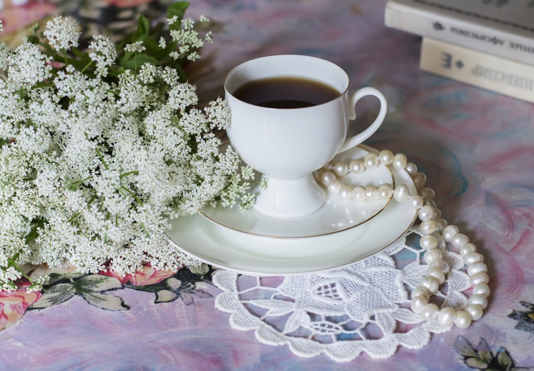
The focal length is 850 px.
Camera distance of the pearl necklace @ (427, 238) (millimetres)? 555
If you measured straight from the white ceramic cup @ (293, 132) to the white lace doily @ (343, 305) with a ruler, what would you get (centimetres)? 11.2
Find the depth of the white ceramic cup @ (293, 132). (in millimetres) 539
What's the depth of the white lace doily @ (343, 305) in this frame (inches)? 20.7
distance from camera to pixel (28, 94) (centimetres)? 55.0
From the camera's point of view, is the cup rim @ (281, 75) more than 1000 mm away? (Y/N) N
